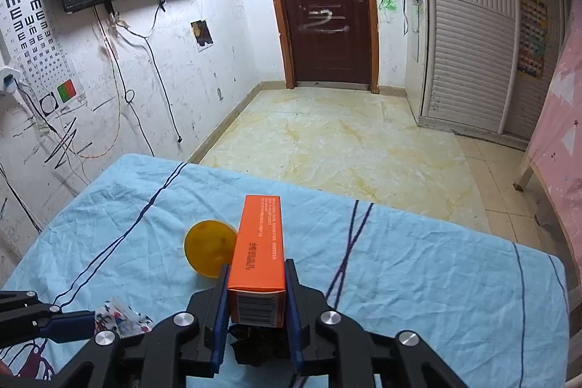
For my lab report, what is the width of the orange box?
23 millimeters
